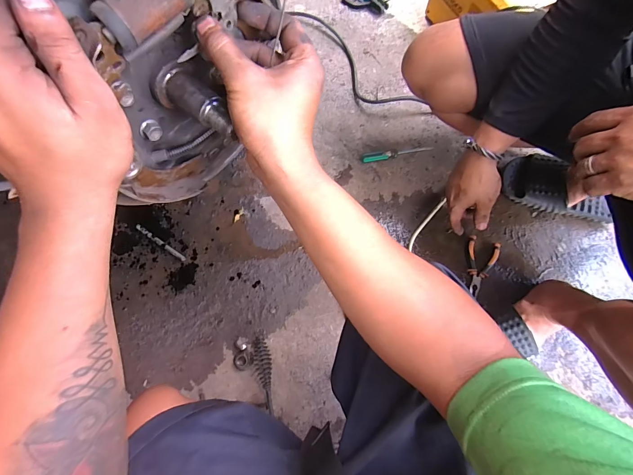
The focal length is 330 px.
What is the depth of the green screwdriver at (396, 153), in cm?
81.7
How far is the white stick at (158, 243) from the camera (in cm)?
74.9
